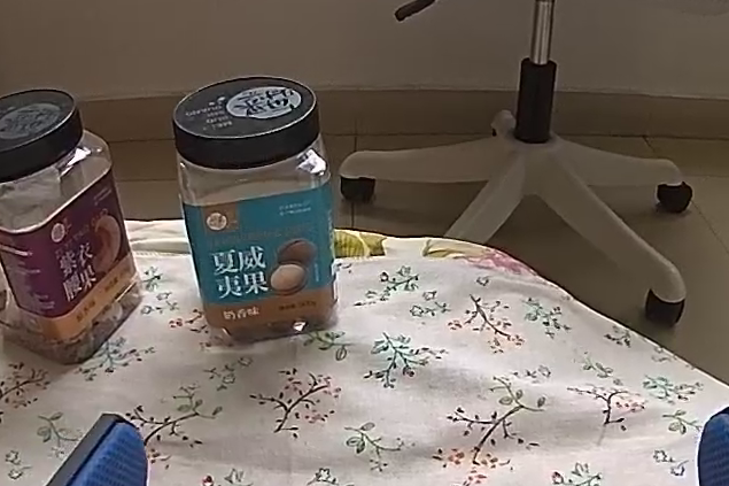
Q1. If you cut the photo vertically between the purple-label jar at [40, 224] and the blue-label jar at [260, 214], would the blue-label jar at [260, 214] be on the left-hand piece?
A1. No.

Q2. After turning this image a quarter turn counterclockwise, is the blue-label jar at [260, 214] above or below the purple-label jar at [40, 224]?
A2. Above.

